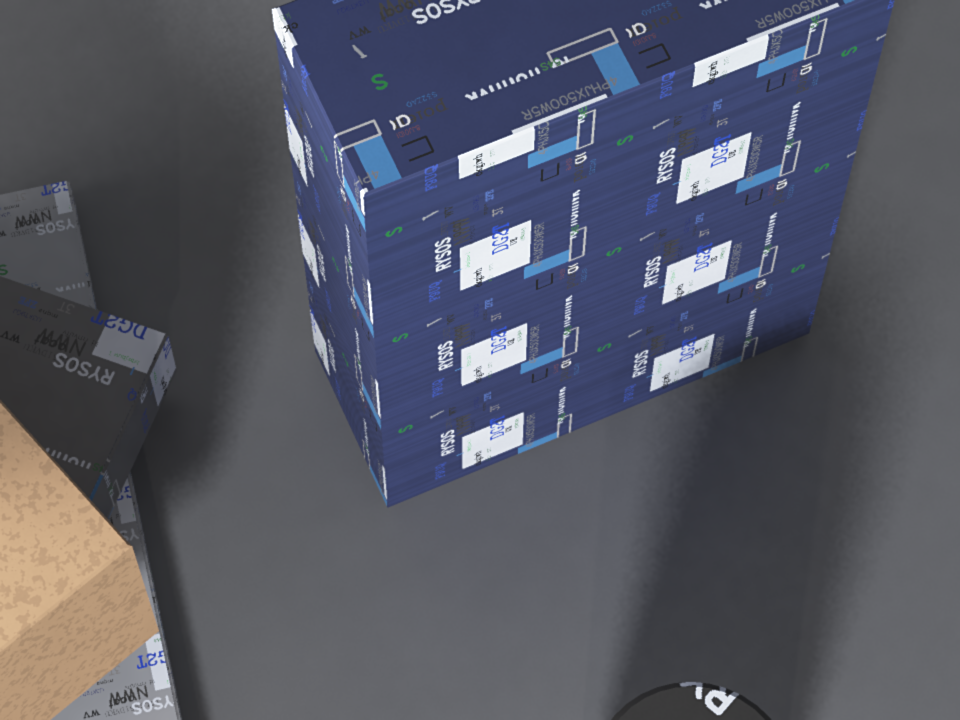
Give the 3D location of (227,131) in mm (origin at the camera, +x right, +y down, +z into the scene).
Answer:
(-90, -82, 1017)

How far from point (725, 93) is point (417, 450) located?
0.628ft

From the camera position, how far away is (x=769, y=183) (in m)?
0.86

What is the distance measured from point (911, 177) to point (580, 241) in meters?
0.22

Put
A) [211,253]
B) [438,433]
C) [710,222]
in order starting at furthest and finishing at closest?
1. [211,253]
2. [438,433]
3. [710,222]

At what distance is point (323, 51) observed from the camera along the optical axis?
0.77 meters

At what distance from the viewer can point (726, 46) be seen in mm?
768

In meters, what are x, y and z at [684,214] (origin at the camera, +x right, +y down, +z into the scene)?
(0.061, -0.043, 0.849)

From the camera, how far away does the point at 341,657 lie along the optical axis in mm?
937

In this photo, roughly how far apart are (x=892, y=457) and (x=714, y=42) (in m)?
0.24

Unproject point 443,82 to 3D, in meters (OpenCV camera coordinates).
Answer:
(-0.010, -0.074, 0.764)

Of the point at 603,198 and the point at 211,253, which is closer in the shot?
the point at 603,198

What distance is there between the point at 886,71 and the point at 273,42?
222 mm

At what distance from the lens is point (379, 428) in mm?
898

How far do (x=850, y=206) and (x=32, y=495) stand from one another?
0.33 m

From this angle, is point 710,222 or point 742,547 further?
point 742,547

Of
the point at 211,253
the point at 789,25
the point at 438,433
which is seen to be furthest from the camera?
the point at 211,253

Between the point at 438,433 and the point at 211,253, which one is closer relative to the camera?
the point at 438,433

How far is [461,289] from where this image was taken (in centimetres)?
82.8

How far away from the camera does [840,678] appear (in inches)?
36.77

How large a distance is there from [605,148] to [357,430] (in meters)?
0.20

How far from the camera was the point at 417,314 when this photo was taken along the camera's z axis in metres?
0.83

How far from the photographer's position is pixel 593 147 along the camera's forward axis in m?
0.78
